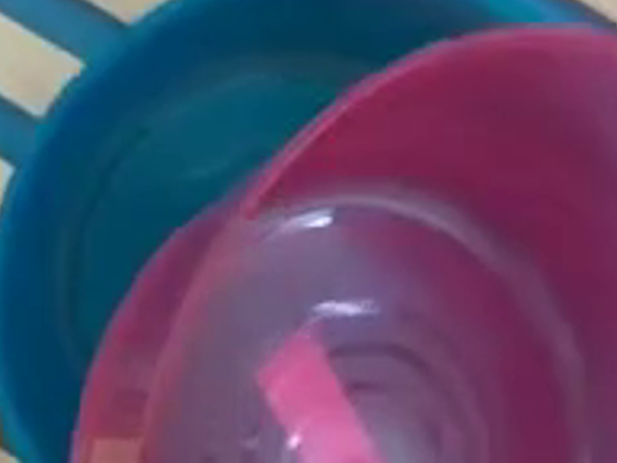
### How far would I have to move to get from pixel (x=353, y=311) to pixel (x=570, y=266) in a straight line?
a. 3.1 cm b. 5.3 cm
a

### I'd like the distance from the camera to pixel (x=234, y=356).
a. 42.0 cm b. 24.8 cm c. 14.7 cm
c

### So how far away from us is pixel (x=551, y=279) in this picture?
a. 16.2 cm b. 73.4 cm c. 7.6 cm d. 34.5 cm
a

### 10 cm — is pixel (x=477, y=110) closer than that to the camera?
a. No b. Yes
a

### Now find how far pixel (x=551, y=279) is from pixel (x=506, y=167).
a. 8.8 cm b. 18.3 cm c. 2.0 cm d. 4.2 cm
c

### Distance from pixel (x=477, y=110) to pixel (x=234, y=356)?
a. 7.0 cm b. 4.5 cm
b

### What distance separates pixel (x=570, y=266) from the camera?
a. 9.8 cm b. 16.0 cm
b

